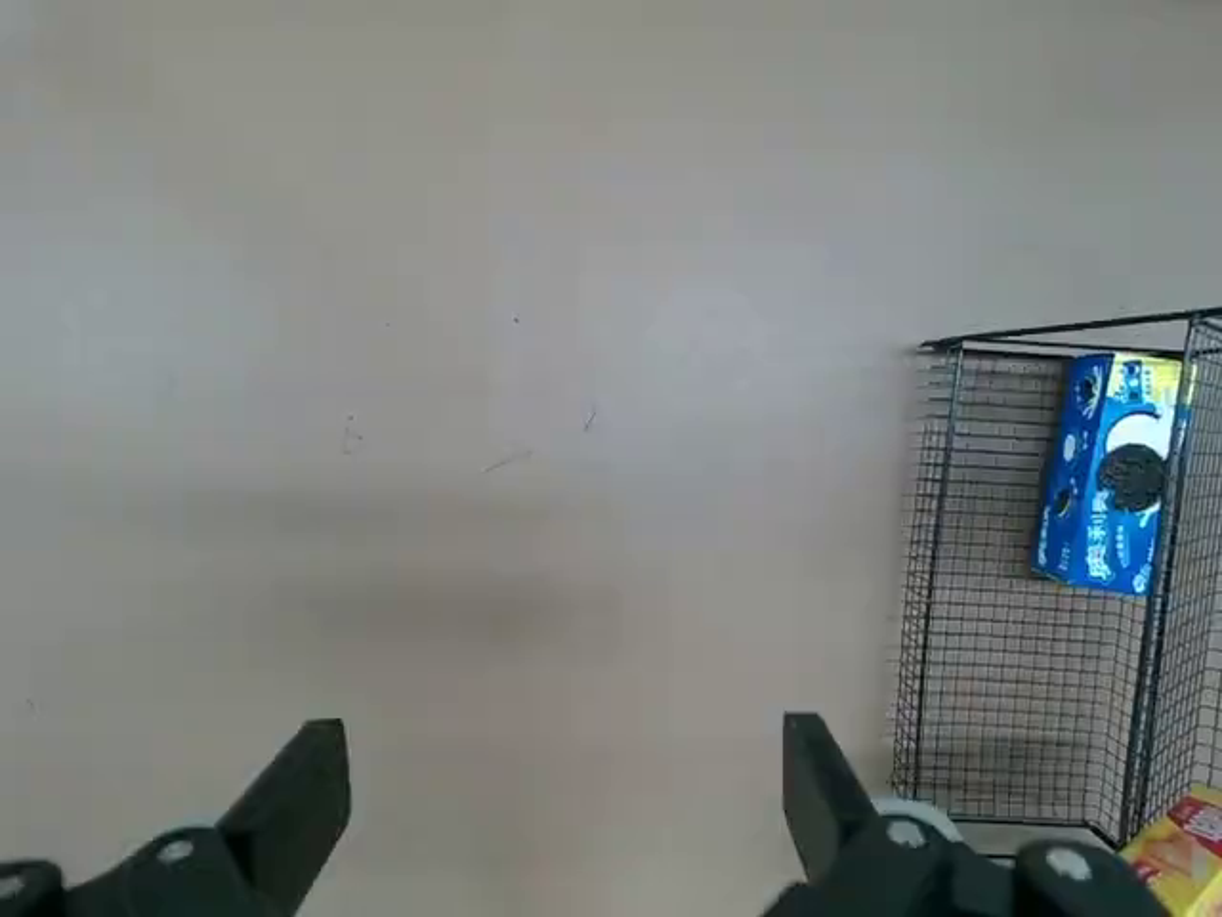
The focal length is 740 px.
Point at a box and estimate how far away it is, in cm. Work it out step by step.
Location: (1100, 511)
Edges: (1089, 585), (1125, 353)
Size in the image = sqrt((1125 - 1089)^2 + (585 - 353)^2) = 235 px
True size ≈ 17.1 cm
Distance from the camera = focal length * true size / size in the image = 740 * 17.1 / 235 = 53.8 cm
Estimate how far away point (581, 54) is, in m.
0.571
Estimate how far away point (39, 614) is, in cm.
60.7
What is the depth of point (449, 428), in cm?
59.6
